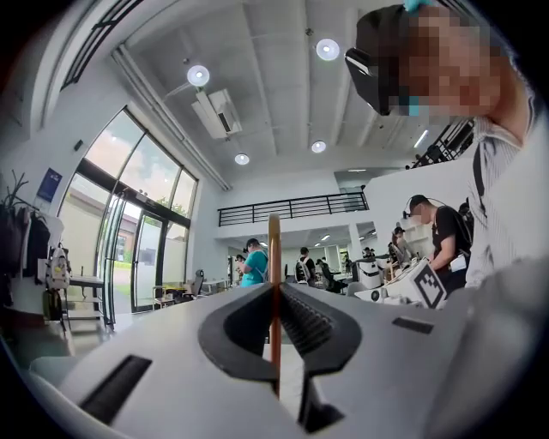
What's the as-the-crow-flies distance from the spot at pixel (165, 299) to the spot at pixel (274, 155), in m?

6.981 meters

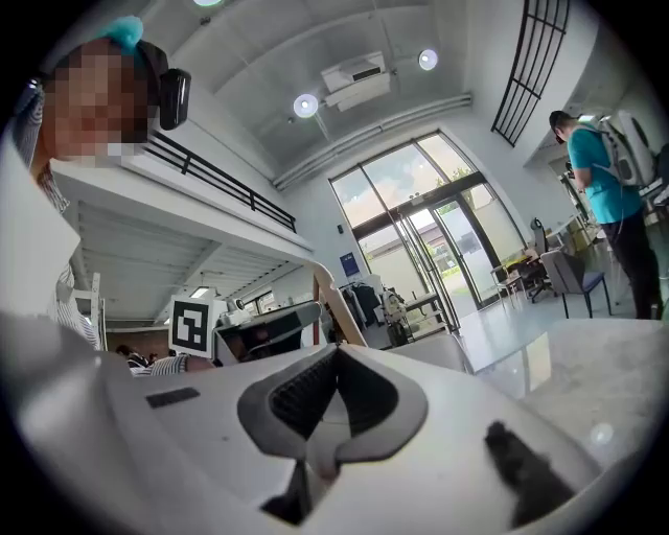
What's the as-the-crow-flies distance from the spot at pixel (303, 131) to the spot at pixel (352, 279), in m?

4.401 meters

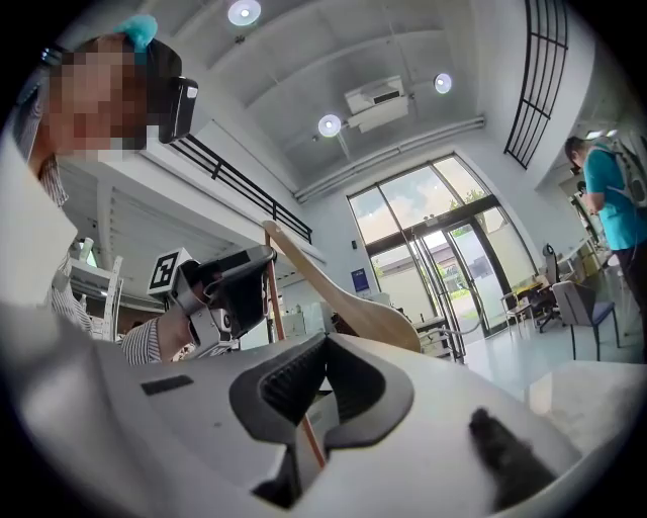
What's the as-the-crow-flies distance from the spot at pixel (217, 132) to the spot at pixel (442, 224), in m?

5.326 meters

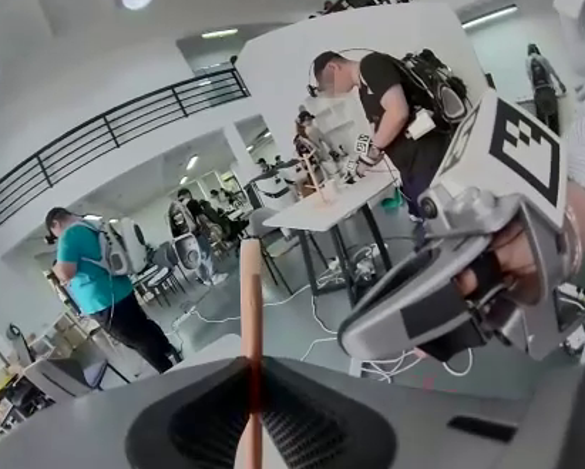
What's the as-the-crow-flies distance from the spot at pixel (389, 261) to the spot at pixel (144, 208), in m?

8.577 meters

